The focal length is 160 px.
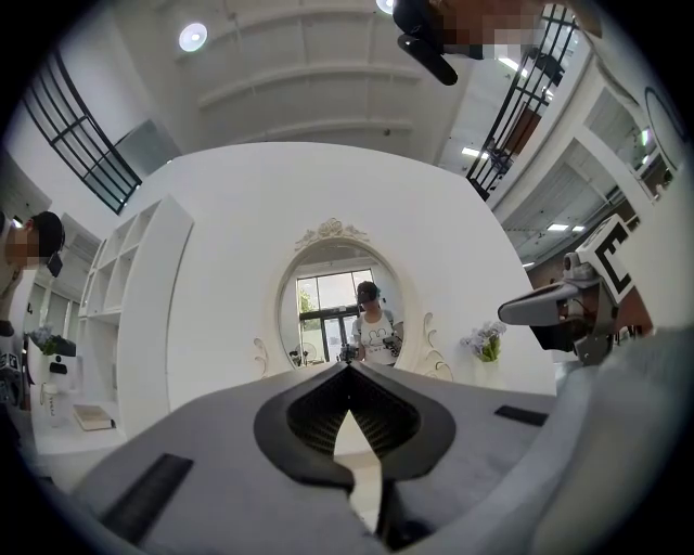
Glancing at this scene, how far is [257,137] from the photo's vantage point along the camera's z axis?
2.983 meters

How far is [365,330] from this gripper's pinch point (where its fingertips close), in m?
0.499

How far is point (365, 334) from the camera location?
1.895 feet

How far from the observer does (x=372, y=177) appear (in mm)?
876

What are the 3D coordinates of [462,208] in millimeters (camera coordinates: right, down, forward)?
(674, -402, 800)

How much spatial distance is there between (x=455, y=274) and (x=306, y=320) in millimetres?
636

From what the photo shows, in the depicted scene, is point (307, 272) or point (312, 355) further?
point (307, 272)

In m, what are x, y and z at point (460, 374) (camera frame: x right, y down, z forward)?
(0.396, 0.342, 0.455)

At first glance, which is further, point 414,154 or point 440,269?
point 414,154

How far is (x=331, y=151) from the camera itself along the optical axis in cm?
102.4

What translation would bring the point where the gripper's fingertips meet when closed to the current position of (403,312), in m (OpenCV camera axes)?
(0.196, 0.075, 0.454)

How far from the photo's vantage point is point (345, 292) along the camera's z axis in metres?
0.642

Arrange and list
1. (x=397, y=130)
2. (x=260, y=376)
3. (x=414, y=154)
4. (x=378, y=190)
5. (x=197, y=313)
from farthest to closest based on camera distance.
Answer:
(x=414, y=154)
(x=397, y=130)
(x=378, y=190)
(x=197, y=313)
(x=260, y=376)

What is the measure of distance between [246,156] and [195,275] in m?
1.110

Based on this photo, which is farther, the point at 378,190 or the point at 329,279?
the point at 378,190

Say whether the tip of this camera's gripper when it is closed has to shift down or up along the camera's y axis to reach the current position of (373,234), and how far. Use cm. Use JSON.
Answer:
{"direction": "up", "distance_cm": 23.4}

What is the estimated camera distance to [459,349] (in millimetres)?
493

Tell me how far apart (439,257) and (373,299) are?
0.345 meters

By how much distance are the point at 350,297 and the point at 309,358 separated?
10.72 inches

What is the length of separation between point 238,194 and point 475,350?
54.38 inches

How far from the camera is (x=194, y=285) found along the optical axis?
59.5 cm

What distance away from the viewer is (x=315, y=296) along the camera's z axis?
63.0 cm

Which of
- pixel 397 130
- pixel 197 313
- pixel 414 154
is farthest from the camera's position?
pixel 414 154

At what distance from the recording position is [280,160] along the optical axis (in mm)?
980

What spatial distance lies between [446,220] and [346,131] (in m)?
4.371

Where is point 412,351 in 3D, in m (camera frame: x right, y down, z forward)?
(0.213, 0.243, 0.484)

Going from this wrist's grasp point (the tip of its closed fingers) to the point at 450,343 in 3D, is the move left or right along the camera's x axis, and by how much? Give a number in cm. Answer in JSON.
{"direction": "right", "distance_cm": 36.1}
